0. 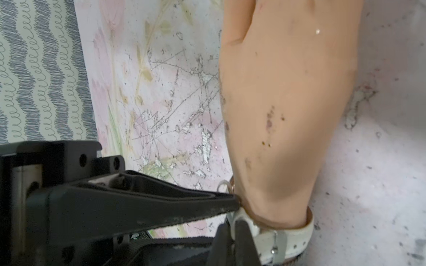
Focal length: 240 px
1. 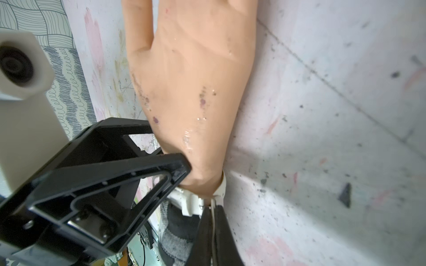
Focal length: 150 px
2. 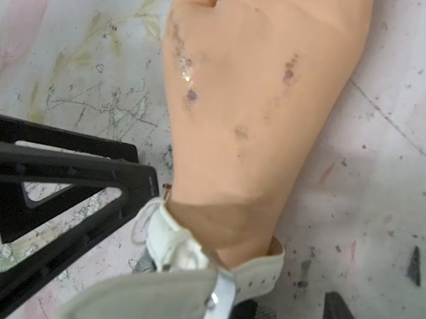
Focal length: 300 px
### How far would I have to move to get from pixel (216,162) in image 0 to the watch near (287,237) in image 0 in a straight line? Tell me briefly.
I'd say 0.113 m.

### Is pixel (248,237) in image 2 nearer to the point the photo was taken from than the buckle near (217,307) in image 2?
no

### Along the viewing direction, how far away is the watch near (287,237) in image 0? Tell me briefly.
Depth: 0.125 m.

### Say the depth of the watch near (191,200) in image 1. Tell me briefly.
0.108 m, roughly.

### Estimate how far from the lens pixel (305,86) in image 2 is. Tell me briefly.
Estimated at 0.099 m.

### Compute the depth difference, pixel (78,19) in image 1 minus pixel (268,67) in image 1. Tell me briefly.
It's 0.271 m farther away.

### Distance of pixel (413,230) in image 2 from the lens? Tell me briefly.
Roughly 0.097 m from the viewpoint.

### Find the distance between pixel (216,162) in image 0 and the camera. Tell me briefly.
Roughly 0.231 m from the viewpoint.

